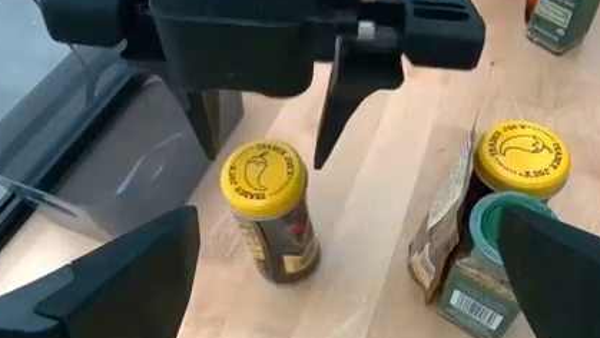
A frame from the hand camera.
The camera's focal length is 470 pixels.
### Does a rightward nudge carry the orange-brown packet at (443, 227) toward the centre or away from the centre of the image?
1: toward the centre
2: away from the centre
2: away from the centre

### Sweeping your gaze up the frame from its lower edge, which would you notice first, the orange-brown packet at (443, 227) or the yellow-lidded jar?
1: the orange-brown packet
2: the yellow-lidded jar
1: the orange-brown packet

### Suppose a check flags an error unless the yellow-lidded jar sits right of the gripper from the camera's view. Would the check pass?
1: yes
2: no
1: yes

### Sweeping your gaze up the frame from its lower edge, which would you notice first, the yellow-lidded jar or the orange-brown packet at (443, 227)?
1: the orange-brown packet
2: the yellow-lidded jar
1: the orange-brown packet

